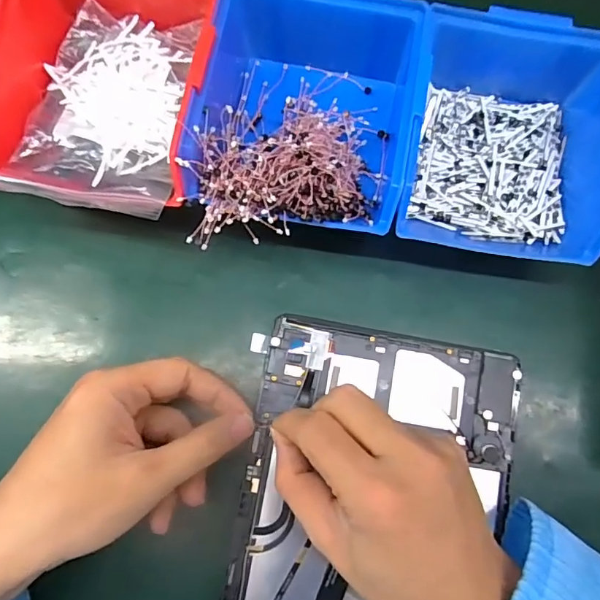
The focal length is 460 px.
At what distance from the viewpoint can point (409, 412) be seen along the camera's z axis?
0.873 ft

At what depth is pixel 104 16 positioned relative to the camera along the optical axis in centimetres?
31.4

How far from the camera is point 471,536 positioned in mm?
200

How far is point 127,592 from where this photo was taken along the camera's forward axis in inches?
11.13

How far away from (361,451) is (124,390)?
12.0 centimetres

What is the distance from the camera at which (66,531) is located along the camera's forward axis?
0.201m

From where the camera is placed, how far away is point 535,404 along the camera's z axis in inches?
11.34

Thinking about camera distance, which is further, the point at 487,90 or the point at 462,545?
the point at 487,90

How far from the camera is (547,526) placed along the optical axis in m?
0.224

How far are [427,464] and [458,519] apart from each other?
0.027m

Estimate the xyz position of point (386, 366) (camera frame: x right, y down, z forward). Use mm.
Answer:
(52, 40, 272)

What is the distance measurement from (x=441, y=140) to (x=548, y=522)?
246 millimetres

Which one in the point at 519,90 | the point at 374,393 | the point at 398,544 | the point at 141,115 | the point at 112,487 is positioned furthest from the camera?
the point at 519,90

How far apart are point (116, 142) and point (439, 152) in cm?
20.7

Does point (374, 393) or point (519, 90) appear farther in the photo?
point (519, 90)

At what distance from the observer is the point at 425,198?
314mm

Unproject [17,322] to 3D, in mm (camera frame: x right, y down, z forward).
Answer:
(-178, 15, 302)

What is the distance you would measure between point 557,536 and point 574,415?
92mm

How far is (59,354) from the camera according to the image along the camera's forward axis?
29.7 cm

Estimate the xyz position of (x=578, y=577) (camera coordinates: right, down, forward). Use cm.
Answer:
(13.5, 13.4, 20.8)

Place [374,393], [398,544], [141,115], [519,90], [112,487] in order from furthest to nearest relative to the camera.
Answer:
[519,90], [141,115], [374,393], [112,487], [398,544]

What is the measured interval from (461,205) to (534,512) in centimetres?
19.4

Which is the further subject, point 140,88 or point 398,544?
point 140,88
